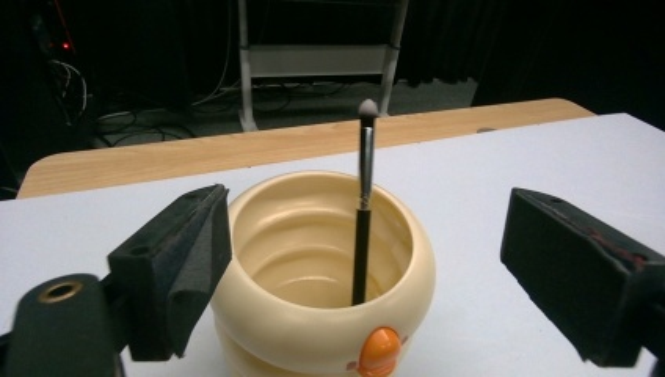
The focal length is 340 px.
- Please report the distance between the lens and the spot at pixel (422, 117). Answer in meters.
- 0.503 m
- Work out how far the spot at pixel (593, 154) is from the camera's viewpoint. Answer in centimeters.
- 43.0 cm
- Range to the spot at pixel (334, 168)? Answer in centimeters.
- 35.4 cm
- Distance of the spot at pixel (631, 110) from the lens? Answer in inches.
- 44.3 in
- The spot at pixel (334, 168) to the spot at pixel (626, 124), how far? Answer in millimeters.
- 469 mm
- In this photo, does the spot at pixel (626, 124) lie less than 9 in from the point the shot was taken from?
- No
